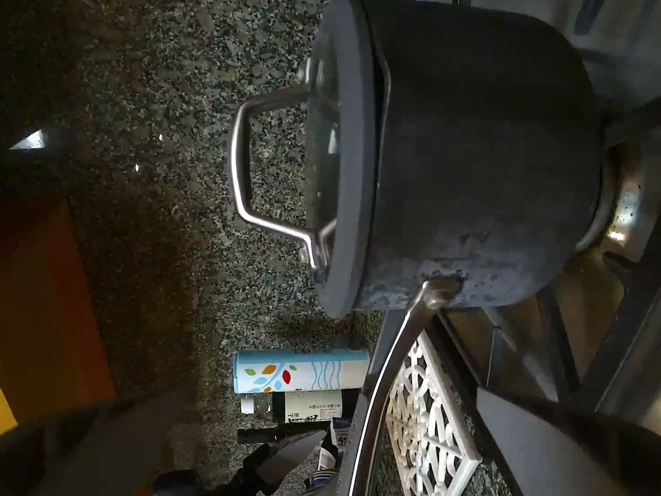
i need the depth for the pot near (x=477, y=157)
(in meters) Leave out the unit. 0.148
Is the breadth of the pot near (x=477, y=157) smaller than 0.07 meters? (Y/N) N
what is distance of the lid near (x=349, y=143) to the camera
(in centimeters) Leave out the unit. 14.8
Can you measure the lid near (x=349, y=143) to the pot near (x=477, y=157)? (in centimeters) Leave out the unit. 4.5
